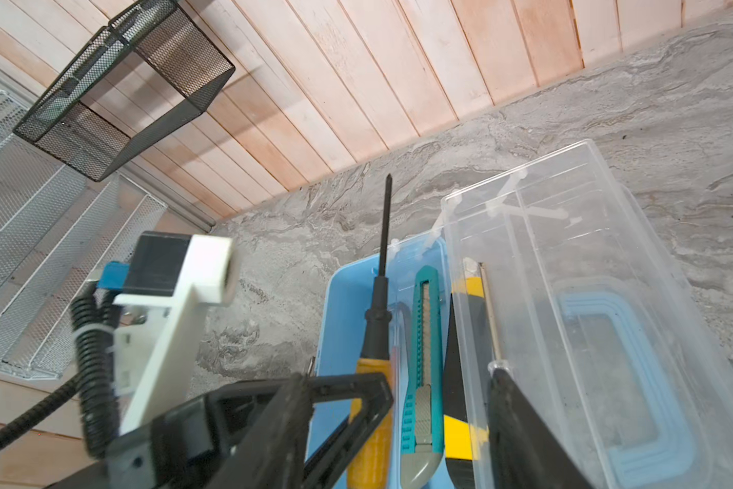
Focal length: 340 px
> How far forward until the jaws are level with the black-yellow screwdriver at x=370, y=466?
approximately 2.9 centimeters
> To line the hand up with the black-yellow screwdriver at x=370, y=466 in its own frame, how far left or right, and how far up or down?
0.9 centimeters left, 9.1 centimeters down
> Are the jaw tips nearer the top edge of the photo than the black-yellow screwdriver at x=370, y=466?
yes
